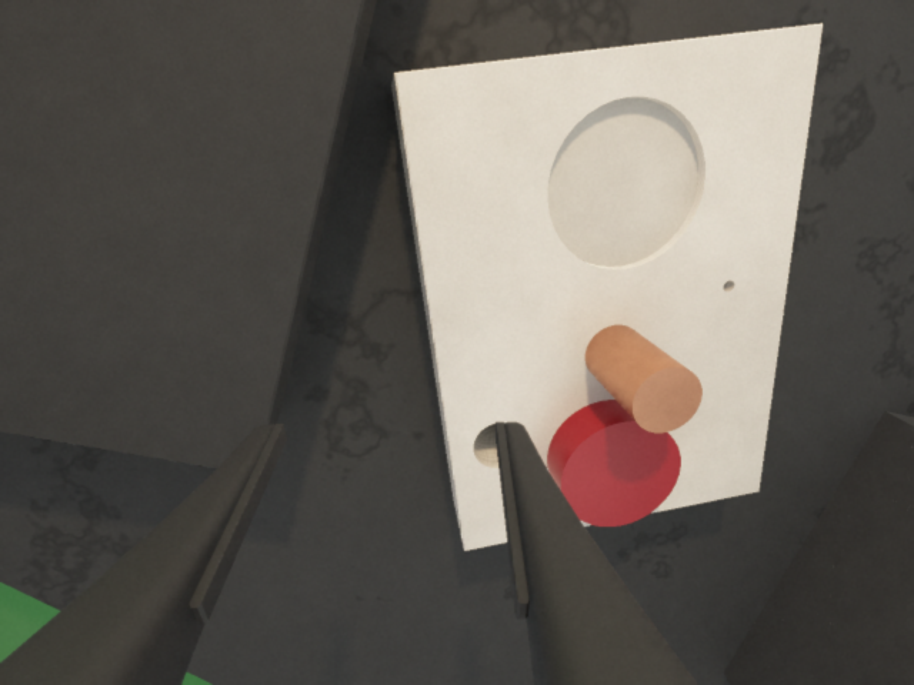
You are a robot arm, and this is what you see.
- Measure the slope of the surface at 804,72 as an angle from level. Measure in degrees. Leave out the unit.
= 0
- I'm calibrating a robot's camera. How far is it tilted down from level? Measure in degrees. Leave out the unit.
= 67
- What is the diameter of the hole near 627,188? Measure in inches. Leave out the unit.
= 2
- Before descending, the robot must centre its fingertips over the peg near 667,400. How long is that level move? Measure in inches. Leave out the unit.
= 3
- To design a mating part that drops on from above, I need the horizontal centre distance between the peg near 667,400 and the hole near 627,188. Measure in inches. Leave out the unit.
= 2
